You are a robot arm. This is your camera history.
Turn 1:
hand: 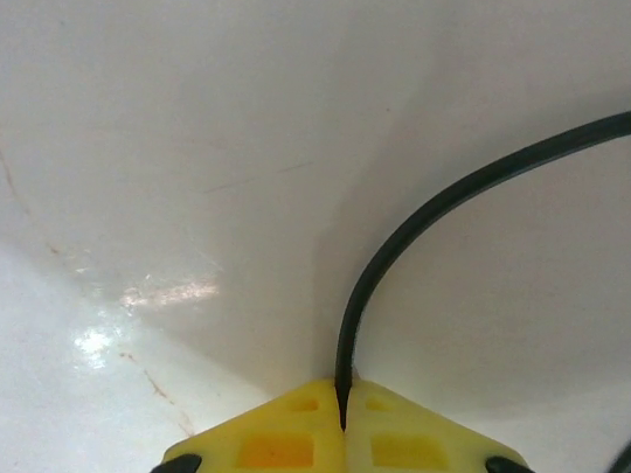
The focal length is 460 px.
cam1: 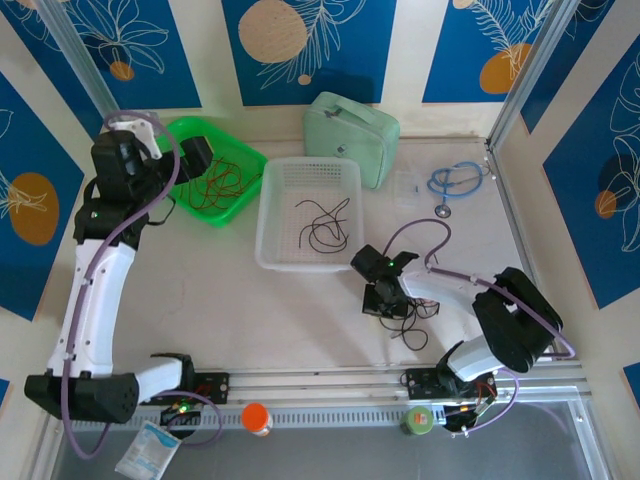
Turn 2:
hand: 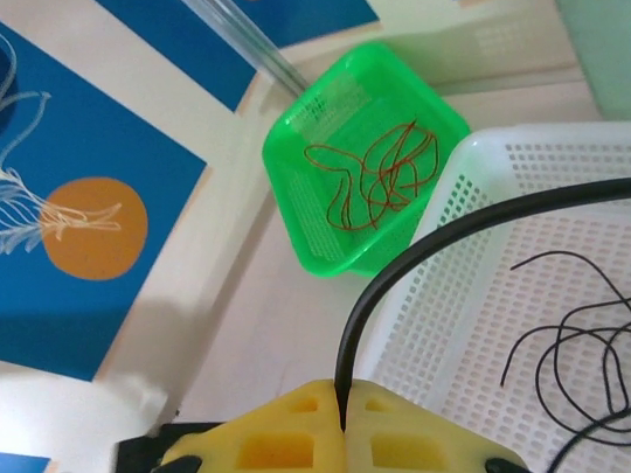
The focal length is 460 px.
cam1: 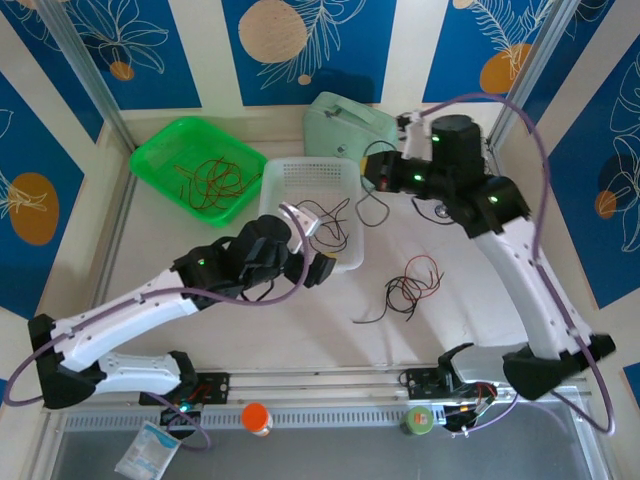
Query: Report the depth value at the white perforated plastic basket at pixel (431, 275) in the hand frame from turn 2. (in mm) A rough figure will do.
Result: I'd estimate 475 millimeters.
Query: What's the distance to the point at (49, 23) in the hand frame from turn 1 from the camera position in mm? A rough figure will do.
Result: Estimated at 68 millimeters.
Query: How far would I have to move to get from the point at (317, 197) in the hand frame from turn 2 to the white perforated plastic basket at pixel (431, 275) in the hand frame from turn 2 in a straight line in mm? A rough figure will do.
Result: They're about 323 millimeters apart.
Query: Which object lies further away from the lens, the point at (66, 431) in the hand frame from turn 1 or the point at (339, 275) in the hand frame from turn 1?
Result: Looks like the point at (66, 431) in the hand frame from turn 1.
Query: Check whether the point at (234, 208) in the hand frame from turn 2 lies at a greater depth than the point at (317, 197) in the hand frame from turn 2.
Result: Yes.
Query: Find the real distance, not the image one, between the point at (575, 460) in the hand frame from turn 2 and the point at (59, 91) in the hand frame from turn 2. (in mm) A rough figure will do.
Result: Roughly 769 millimeters in a straight line.
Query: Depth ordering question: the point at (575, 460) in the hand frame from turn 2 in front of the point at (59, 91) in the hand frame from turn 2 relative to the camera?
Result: Yes.
